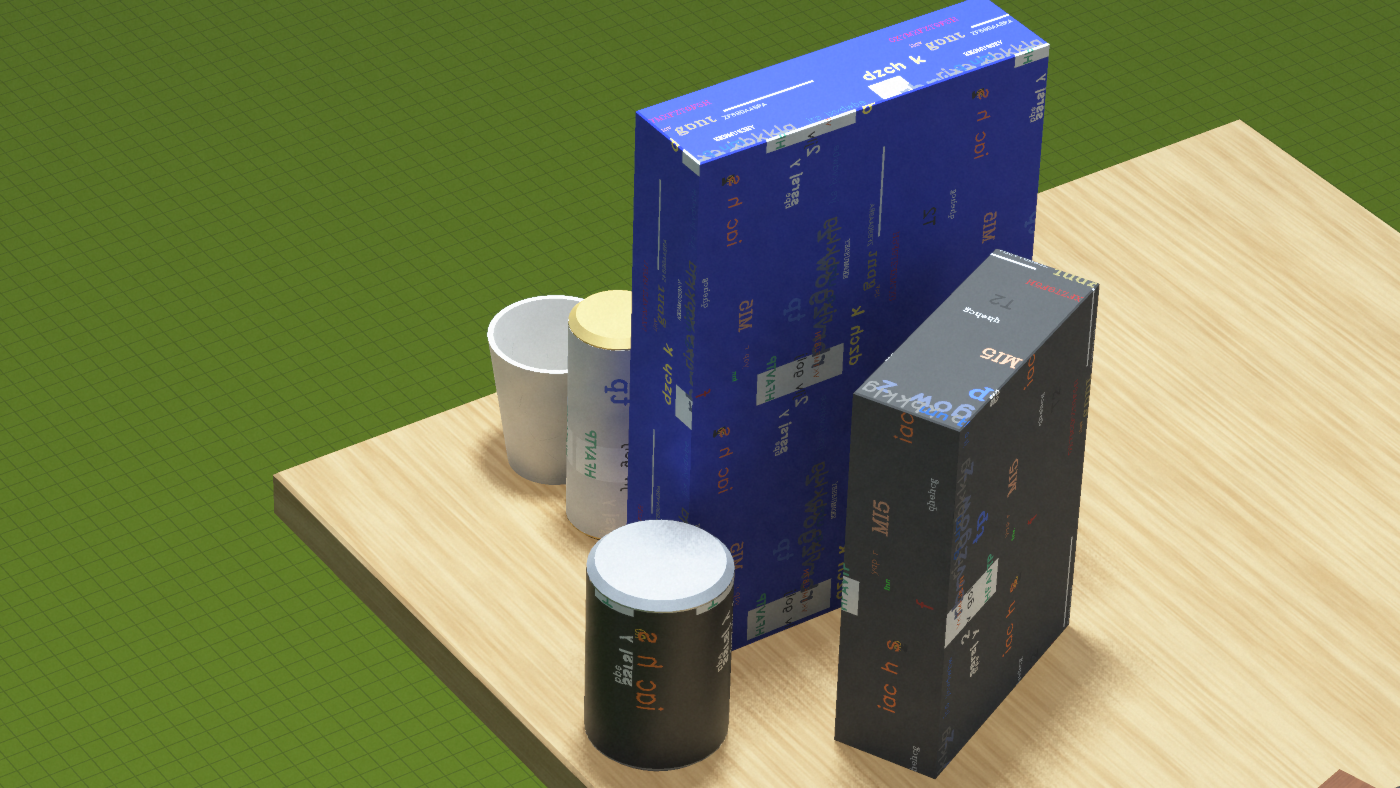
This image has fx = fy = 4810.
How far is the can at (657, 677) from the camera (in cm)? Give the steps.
Physical size ≈ 12.7 cm
Opposite edges: (656, 770), (661, 520)
Size in the image = √((661 − 656)² + (770 − 520)²) = 250 px
Depth = focal length × physical size ÷ size in the image = 4810 × 12.7 ÷ 250 = 244.3 cm
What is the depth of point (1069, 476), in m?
2.469
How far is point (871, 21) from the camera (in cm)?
487.2
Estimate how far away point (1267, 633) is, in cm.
254.3
